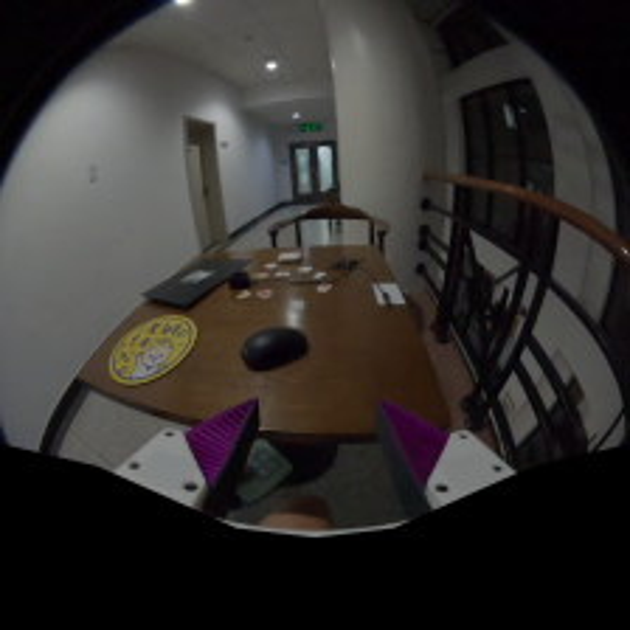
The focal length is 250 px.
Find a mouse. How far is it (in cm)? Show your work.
Location: (274, 347)
Edge pixels: (240, 348), (307, 348)
Span in the image = 307 − 240 = 67 px
Real span ≈ 10.8 cm
Distance = focal length × real span ÷ span in the image = 250 × 10.8 ÷ 67 = 40.3 cm
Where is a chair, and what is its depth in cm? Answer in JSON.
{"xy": [336, 212], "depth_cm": 143.5}
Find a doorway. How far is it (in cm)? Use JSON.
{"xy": [313, 170], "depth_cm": 592.4}
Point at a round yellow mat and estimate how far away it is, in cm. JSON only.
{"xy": [153, 350], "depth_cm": 40.7}
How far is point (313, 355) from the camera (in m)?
0.390
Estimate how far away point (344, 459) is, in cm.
89.0
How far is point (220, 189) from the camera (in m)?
3.235
